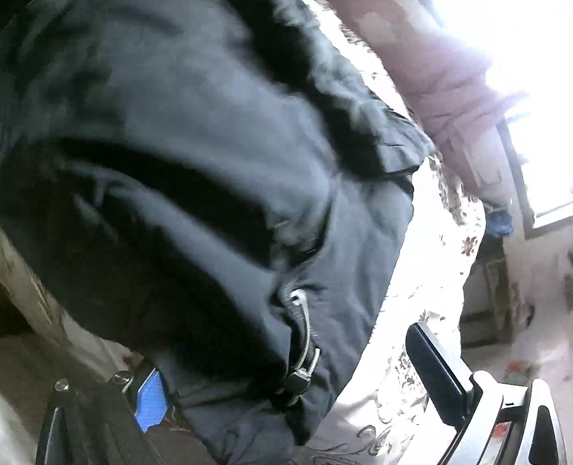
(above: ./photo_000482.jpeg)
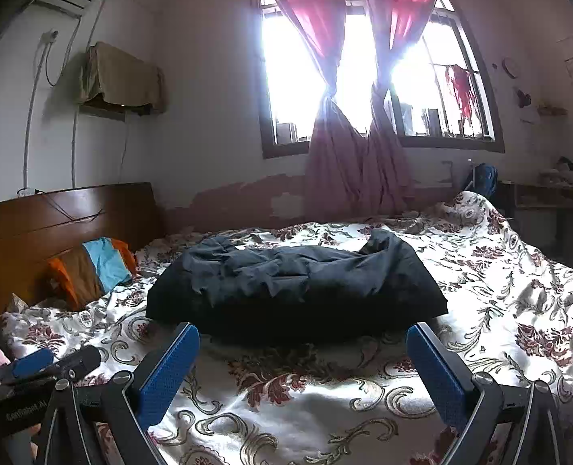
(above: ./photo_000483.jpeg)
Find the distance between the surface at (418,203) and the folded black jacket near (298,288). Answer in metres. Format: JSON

{"value_m": 1.421}

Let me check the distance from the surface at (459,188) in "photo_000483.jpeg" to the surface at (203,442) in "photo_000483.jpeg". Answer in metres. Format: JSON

{"value_m": 1.885}

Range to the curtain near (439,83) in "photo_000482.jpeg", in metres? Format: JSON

{"value_m": 0.943}

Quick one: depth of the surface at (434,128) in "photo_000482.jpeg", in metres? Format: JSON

{"value_m": 1.110}

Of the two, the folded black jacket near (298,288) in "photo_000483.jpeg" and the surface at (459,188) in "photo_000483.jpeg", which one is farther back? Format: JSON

{"value": "surface at (459,188) in \"photo_000483.jpeg\""}

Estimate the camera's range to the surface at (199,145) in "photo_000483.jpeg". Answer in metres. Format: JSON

{"value_m": 1.636}

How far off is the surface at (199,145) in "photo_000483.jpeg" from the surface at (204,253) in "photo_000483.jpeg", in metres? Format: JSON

{"value_m": 1.364}

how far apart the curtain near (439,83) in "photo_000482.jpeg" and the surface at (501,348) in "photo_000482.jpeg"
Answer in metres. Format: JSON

{"value_m": 2.000}

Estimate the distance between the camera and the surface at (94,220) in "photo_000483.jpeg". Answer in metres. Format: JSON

{"value_m": 1.057}

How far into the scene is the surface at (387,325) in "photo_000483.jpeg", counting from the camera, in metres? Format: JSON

{"value_m": 0.334}

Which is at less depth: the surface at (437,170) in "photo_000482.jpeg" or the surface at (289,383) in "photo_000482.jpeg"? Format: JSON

{"value": "surface at (289,383) in \"photo_000482.jpeg\""}

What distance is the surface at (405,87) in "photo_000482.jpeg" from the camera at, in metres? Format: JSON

{"value_m": 1.046}

